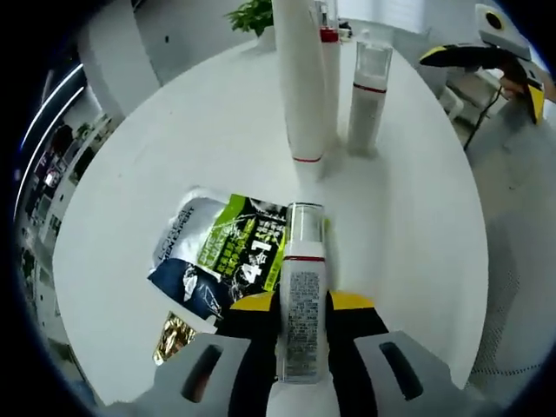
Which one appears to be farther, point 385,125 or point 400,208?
point 385,125

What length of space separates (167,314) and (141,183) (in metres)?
0.210

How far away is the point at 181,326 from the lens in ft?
0.381

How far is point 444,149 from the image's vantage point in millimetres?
186

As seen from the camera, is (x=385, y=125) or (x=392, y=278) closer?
(x=392, y=278)

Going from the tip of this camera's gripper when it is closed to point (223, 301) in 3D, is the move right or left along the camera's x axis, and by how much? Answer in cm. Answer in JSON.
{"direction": "left", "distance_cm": 5.4}

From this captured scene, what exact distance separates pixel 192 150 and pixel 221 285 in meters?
0.198

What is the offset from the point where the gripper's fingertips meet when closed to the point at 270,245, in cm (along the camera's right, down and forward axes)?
(-1.8, -2.5, 2.1)

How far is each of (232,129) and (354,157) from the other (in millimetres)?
176

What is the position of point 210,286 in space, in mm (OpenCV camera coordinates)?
(-70, 59, 131)

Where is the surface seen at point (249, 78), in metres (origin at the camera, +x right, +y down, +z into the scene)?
(-0.114, -0.332, 0.351)

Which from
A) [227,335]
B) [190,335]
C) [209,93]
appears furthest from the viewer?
[209,93]

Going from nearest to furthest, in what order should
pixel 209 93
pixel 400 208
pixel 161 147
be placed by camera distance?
pixel 400 208
pixel 161 147
pixel 209 93

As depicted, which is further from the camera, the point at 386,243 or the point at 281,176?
the point at 281,176

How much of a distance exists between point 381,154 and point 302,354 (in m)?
0.204

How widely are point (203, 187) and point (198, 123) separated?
0.550ft

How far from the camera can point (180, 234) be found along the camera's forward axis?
156mm

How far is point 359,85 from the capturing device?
0.114 m

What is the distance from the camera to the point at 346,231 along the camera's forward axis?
0.148m

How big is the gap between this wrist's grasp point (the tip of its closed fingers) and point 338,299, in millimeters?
42

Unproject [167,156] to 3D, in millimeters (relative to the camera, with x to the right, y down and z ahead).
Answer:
(-206, -92, 231)

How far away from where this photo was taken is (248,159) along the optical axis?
7.86 inches

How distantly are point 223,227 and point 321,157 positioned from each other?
105mm

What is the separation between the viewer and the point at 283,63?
7.4 cm

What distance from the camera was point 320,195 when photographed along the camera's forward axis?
167mm

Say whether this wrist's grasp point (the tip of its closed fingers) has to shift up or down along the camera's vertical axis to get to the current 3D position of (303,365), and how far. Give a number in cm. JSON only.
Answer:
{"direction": "down", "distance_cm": 3.2}

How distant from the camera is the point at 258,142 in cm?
21.4
